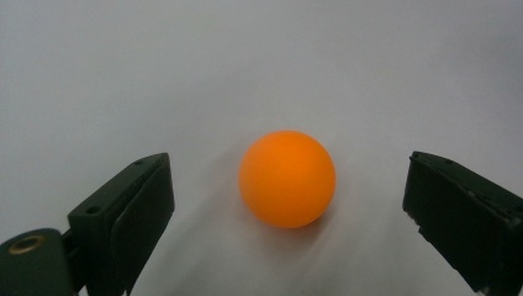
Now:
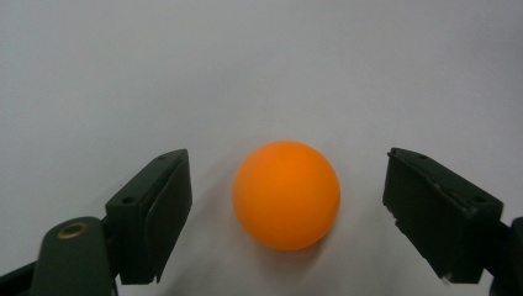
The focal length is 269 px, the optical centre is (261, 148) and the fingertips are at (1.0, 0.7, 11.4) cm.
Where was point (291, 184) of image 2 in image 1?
[292, 170]
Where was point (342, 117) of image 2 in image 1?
[341, 115]
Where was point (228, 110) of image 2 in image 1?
[230, 109]
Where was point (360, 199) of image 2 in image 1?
[359, 189]
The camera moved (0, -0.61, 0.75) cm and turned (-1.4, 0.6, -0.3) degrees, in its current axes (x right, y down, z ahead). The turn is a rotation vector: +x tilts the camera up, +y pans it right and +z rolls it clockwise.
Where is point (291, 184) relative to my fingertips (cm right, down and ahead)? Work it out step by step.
Match in image 1: (292, 170)
Lens distortion: small, but the shift is too small to rely on once the turn is undone
Depth by eye ≈ 8.6 cm
Right of the camera = (x − centre x) × depth / focal length = (291 − 261) × 8.6 / 269 = 1.0 cm
Down from the camera = (y − centre y) × depth / focal length = (184 − 148) × 8.6 / 269 = 1.2 cm
Offset = (right, down, depth) − fingertips = (1.0, 1.2, 8.6) − (1.0, 0.7, 11.4) = (0.0, 0.5, -2.8) cm
Is that point where the fingertips would close? maybe
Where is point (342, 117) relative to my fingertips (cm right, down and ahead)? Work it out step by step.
Match in image 1: (341, 115)
Lens distortion: small
Without the rotation = (341, 115) rotated by (1.4, -0.6, 0.3) degrees = (338, 109)
Shift in y = 109 − 117 = -8 px, too small to triangulate
Depth by eye ≈ 15.0 cm
Right of the camera = (x − centre x) × depth / focal length = (342 − 261) × 15.0 / 269 = 4.5 cm
Down from the camera = (y − centre y) × depth / focal length = (117 − 148) × 15.0 / 269 = -1.7 cm
Offset = (right, down, depth) − fingertips = (4.5, -1.7, 15.0) − (1.0, 0.7, 11.4) = (3.5, -2.4, 3.6) cm
Is that point where the fingertips would close? no
